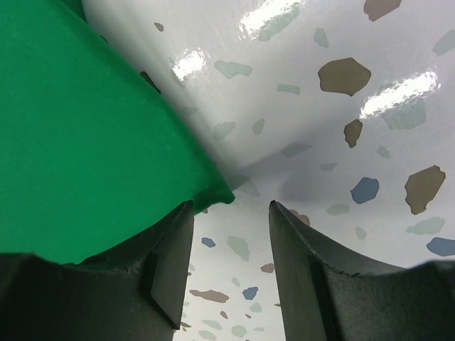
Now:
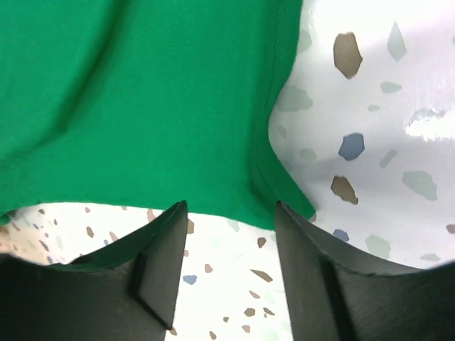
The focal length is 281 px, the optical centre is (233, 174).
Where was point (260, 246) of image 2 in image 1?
hidden
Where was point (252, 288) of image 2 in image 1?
hidden
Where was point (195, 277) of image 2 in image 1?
hidden
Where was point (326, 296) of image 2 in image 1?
on the gripper
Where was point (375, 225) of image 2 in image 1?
[228, 227]
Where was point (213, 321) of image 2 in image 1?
out of view
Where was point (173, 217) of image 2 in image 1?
on the gripper
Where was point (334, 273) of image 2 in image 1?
on the gripper
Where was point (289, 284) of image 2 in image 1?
on the gripper
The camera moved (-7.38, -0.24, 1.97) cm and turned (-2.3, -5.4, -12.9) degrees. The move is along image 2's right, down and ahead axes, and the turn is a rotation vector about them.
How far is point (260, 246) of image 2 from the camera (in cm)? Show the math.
Same point in image 1: hidden, so can't triangulate
Depth by eye ≈ 20.3 cm
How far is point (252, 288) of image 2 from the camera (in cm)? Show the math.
Same point in image 1: hidden, so can't triangulate
Depth by eye ≈ 22.4 cm
